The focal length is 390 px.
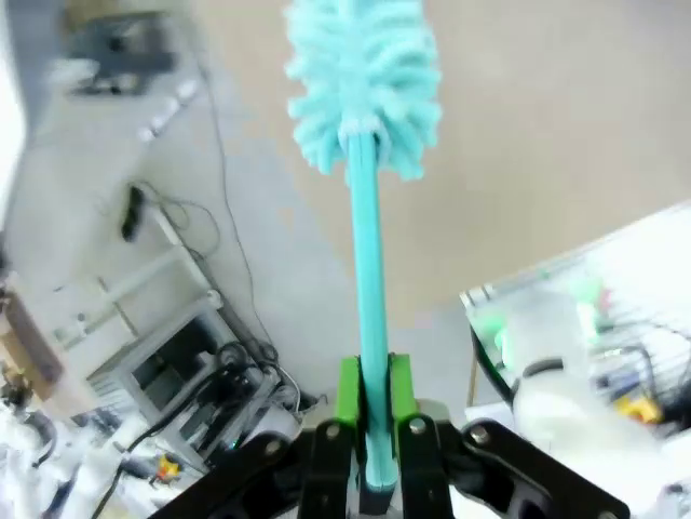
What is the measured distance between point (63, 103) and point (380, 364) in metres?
2.659

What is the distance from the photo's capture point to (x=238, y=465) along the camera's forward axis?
94 millimetres

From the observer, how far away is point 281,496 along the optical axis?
99mm

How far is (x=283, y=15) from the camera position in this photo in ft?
1.376

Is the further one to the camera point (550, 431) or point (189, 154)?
point (189, 154)

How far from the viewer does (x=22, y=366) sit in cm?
117.1

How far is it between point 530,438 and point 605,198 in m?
0.301

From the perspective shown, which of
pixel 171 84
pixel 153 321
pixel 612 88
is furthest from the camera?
pixel 153 321

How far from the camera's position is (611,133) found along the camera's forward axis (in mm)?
357

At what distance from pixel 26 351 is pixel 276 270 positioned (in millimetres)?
1200

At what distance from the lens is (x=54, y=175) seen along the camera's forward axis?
2.079 meters

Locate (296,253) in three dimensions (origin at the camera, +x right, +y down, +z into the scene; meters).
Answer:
(-0.232, -0.053, 1.644)

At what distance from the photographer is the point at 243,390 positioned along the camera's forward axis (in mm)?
1816

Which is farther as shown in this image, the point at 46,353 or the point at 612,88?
the point at 46,353

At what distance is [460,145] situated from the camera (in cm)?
42.7

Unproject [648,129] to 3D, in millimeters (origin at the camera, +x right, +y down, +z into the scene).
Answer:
(339, -156, 336)

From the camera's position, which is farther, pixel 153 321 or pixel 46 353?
pixel 153 321

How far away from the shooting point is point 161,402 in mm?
1653

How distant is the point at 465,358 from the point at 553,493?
157.8cm

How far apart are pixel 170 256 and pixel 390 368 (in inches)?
72.52

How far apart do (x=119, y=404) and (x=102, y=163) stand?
4.336ft

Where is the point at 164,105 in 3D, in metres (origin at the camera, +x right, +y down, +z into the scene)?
(-0.854, -0.733, 1.549)

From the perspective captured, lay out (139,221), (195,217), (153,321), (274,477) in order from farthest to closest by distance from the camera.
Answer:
(153,321), (139,221), (195,217), (274,477)
